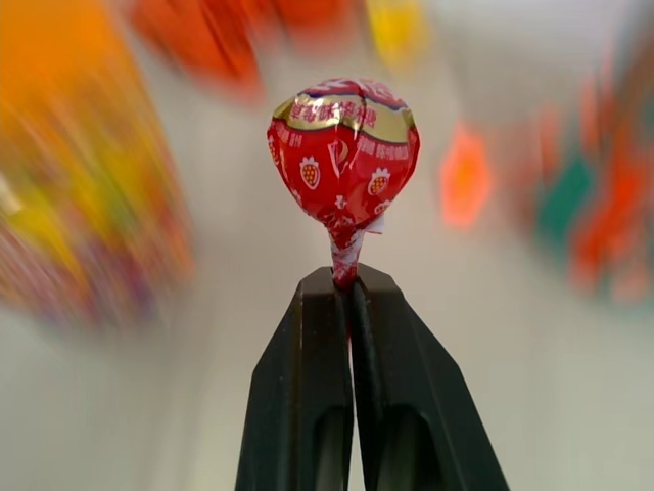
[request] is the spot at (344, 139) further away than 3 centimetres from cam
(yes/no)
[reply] yes
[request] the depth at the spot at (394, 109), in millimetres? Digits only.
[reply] 76
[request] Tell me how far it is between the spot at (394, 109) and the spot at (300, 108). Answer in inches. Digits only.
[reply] 0.7
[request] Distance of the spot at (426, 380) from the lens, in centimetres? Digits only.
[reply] 6.2
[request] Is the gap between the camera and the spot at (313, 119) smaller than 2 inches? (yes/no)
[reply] no
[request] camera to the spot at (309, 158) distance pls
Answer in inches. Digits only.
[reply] 2.9
